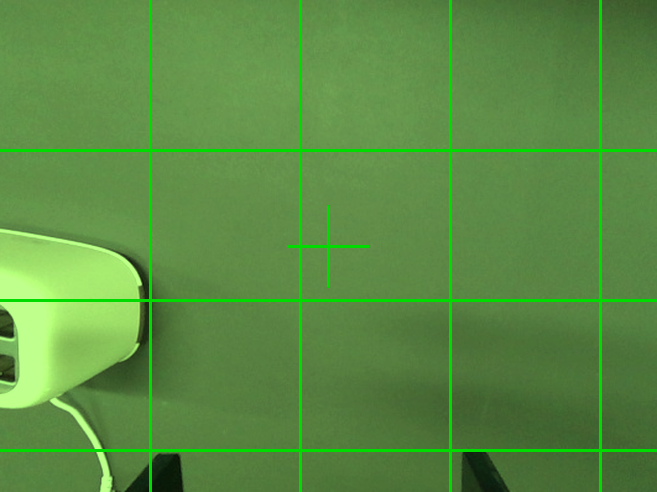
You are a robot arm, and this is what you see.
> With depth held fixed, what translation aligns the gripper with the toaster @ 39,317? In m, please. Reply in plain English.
For the TCP to aim directly at the toaster @ 39,317, the required in-plane correction is 0.252 m left and 0.029 m up.
